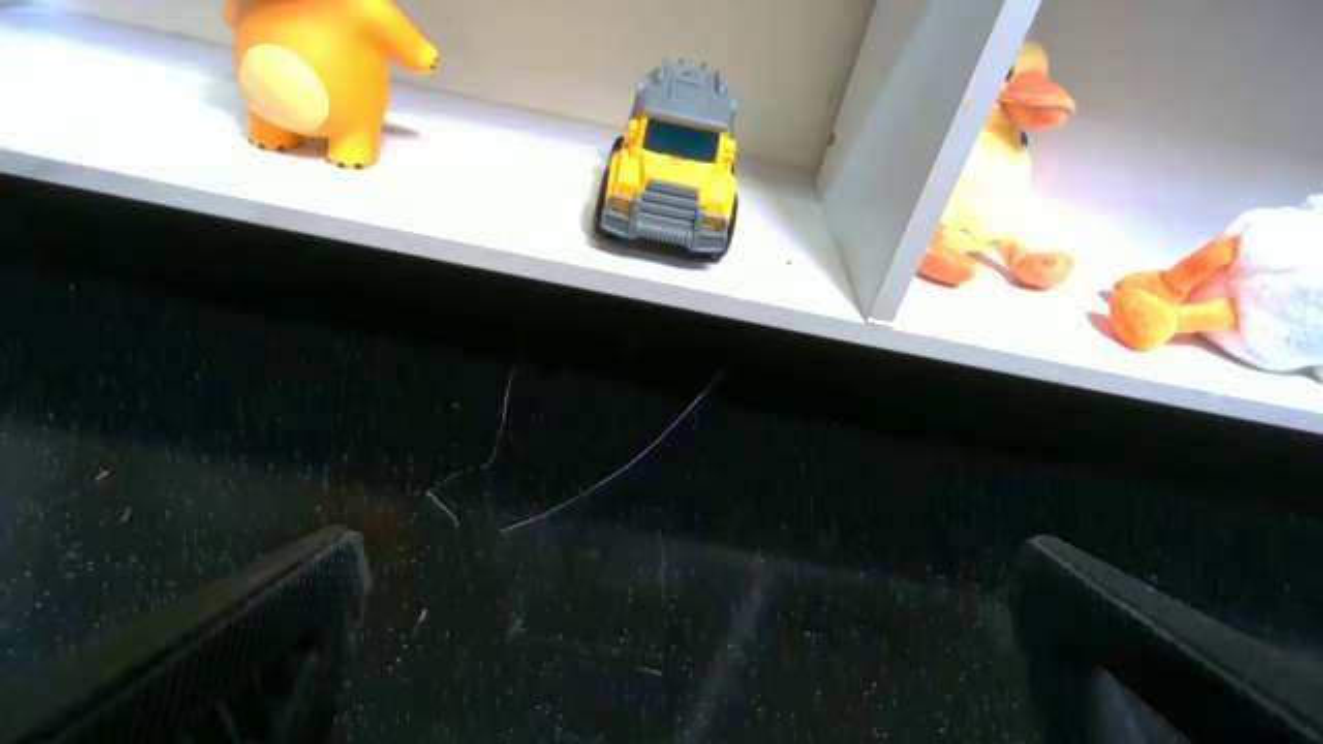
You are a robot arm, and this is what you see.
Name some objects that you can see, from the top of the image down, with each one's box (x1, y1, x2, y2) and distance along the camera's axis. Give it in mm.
1. orange toy figure: [223, 0, 438, 169], 287 mm
2. yellow plush duck: [920, 41, 1075, 289], 344 mm
3. yellow toy truck: [595, 62, 738, 262], 278 mm
4. white plush toy: [1110, 194, 1323, 380], 309 mm

